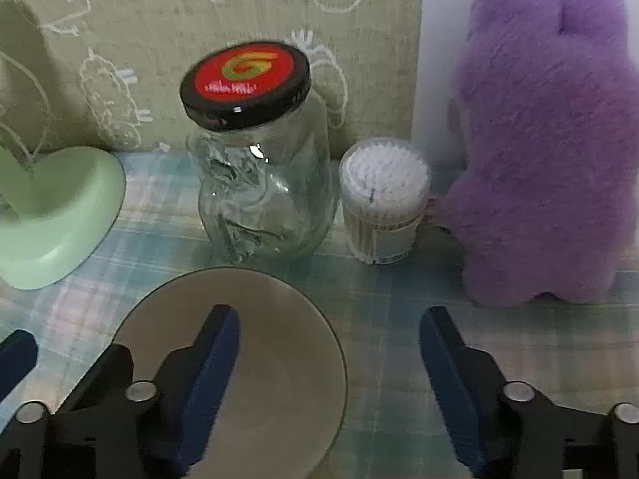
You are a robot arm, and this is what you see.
- Based on real dimensions, which is larger, the small white-lidded jar or the purple plush toy?
- The purple plush toy.
- Considering the location of the purple plush toy at pixel (x=553, y=98), what displacement along the camera's left/right, up/down and forward/back would the black lid at pixel (x=244, y=86) need to reach it?
- Right by 162 mm / down by 2 mm / back by 9 mm.
- With the small white-lidded jar as reference, answer right or left: where is the purple plush toy in the image?
- Right.
- For reaching the small white-lidded jar, does the purple plush toy go up or down in the picture?
- Down.
